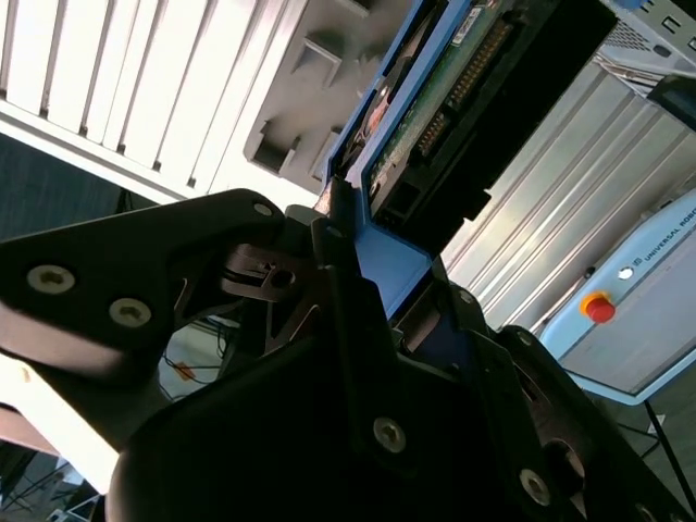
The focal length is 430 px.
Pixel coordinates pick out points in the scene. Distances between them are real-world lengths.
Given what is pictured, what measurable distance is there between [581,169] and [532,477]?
1.556 ft

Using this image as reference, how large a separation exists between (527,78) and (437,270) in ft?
0.197

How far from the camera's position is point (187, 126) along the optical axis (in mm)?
446

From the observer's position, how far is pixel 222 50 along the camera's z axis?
407mm

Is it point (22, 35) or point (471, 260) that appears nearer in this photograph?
point (22, 35)

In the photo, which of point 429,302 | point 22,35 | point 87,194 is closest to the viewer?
point 429,302

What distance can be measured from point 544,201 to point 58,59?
525 millimetres

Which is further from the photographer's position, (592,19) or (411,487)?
(592,19)

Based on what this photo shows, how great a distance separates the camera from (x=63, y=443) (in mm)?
68

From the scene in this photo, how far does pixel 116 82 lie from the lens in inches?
16.61

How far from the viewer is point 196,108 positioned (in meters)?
0.436

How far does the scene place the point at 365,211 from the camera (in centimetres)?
13.7

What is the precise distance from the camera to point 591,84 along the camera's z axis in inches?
16.59

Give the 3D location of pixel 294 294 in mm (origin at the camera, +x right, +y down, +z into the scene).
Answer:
(-13, 9, 110)

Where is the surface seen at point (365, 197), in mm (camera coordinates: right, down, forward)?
(6, -21, 146)

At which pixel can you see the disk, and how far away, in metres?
(435,121), 0.122 metres

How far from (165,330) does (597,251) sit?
1.846 feet

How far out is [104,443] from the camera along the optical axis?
2.41 inches
